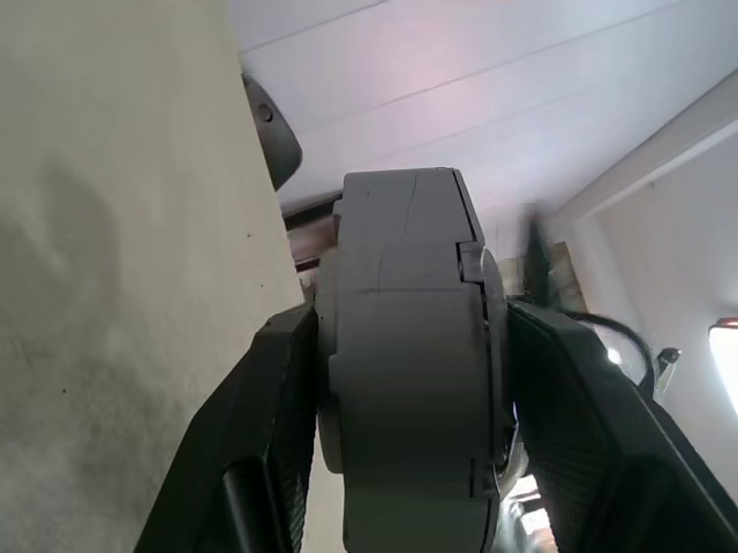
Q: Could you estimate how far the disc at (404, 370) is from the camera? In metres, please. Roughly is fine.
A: approximately 0.08 metres
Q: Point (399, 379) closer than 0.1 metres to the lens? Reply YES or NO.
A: YES
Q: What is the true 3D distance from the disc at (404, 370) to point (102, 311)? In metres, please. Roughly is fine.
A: approximately 0.18 metres
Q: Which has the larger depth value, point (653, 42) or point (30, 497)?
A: point (653, 42)
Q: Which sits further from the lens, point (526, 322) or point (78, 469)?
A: point (78, 469)
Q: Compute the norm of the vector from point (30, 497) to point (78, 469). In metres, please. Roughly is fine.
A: approximately 0.02 metres
